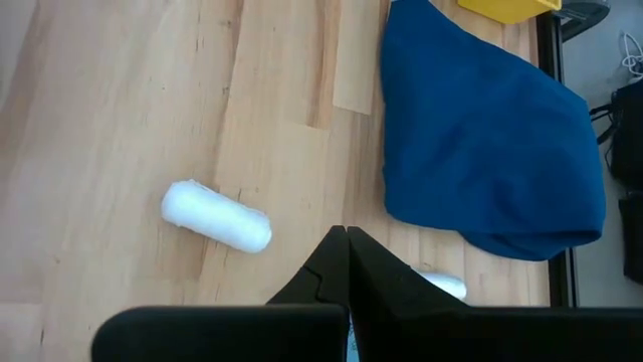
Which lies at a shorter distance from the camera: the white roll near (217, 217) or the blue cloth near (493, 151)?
the white roll

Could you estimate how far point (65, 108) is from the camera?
8.8 inches

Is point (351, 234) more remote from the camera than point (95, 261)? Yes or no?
no

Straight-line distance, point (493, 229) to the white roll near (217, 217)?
9.6 inches

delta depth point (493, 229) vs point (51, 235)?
3.6 inches

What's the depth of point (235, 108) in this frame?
10.5 inches

